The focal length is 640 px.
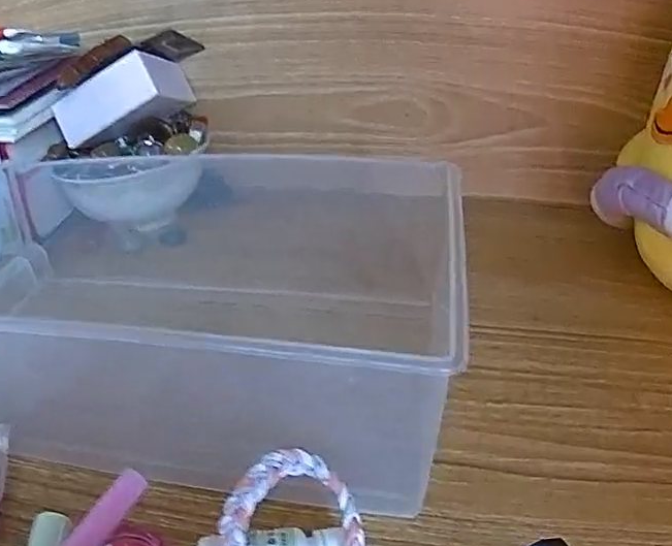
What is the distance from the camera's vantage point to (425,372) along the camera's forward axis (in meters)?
0.172

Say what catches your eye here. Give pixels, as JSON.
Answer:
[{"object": "clear plastic bin", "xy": [153, 396]}]

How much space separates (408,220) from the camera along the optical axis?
0.324 metres

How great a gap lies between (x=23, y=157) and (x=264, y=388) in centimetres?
28.5

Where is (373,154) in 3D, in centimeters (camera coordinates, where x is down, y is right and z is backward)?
(-8.4, 2.7, -44.6)

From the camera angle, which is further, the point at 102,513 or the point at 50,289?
the point at 50,289

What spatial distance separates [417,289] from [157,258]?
0.157 meters

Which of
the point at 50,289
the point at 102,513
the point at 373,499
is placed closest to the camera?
the point at 102,513

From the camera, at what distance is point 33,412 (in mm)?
216

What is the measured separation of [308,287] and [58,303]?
142mm

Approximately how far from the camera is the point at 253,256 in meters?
0.358

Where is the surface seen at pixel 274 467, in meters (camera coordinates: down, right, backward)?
(0.055, -0.017, -0.175)

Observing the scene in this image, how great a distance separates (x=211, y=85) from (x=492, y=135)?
0.198m

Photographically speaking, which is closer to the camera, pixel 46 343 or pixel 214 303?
pixel 46 343

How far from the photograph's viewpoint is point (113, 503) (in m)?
0.176

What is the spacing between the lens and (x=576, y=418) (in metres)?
0.256

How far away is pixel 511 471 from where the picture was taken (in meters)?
0.232

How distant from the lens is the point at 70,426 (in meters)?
0.217
